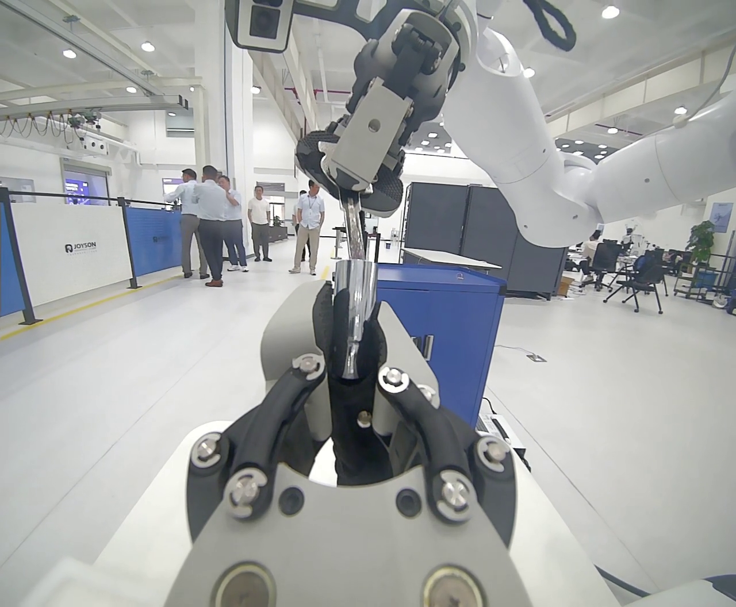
[request] distance from camera to pixel (610, 91)?
[reply] 16.0 feet
[request] Work out how far pixel (394, 415) is from the camera's viewpoint.
[reply] 0.3 feet
[request] Is it the case that pixel (218, 346) is closer to the camera than pixel (586, 26)?
[reply] Yes
[request] At what distance from the camera does pixel (131, 363) appear?
[reply] 6.0 feet
[request] Find the distance between pixel (80, 274) and the camera.
[reply] 9.3 feet
[request] What is the direct line distance between pixel (394, 415) and pixel (460, 368)?
[reply] 3.8 feet
